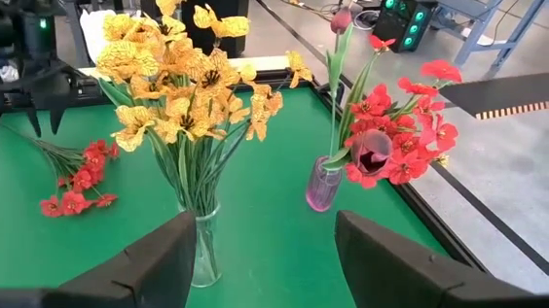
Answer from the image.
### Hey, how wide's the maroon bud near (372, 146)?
about 1.4 in

